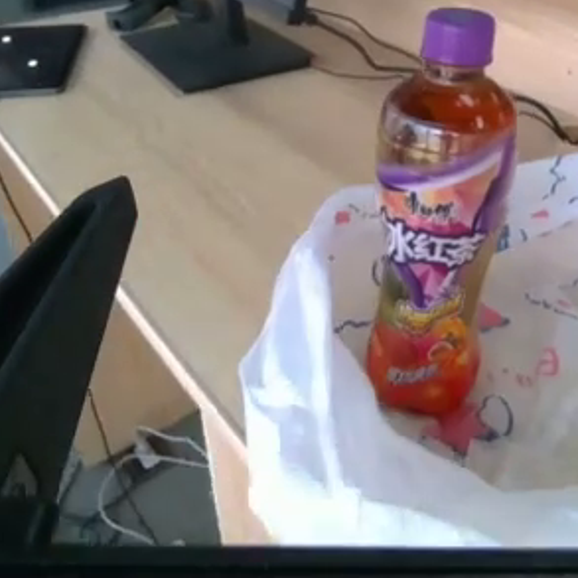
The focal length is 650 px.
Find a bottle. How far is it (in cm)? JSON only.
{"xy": [446, 121], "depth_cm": 20.6}
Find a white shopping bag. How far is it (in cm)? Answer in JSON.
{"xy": [573, 460], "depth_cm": 29.1}
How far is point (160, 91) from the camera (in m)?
0.67
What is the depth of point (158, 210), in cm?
48.8
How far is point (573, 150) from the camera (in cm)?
57.3
